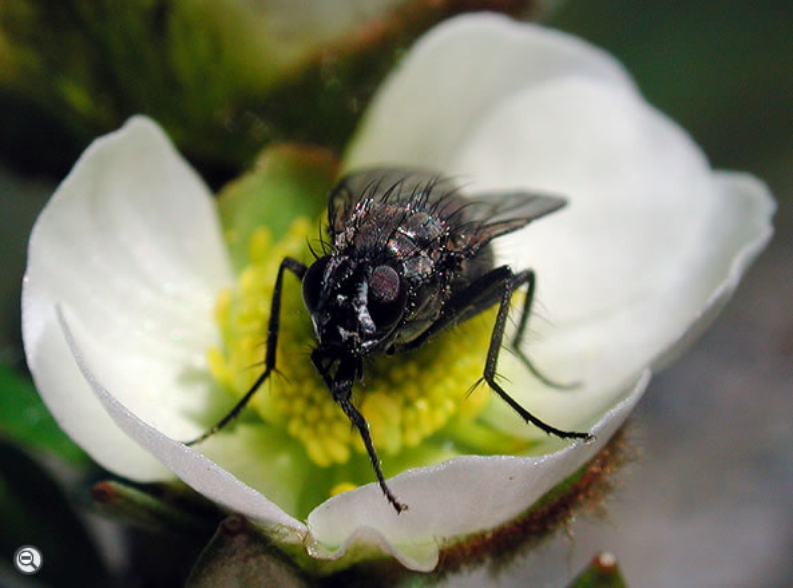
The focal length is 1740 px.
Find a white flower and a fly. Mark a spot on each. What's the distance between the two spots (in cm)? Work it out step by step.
White flower: pixel (445, 122), depth ≈ 5.0 cm
Fly: pixel (404, 281), depth ≈ 4.0 cm
Offset in the image plane ≈ 0.5 cm
Depth offset = 5.0 − 4.0 = 1.0 cm
Distance = √(offset in the image plane² + depth offset²) = √(0.5² + 1.0²) = 1.1 cm
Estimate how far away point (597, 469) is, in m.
0.04
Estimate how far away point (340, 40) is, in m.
0.05
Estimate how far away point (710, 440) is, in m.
0.06
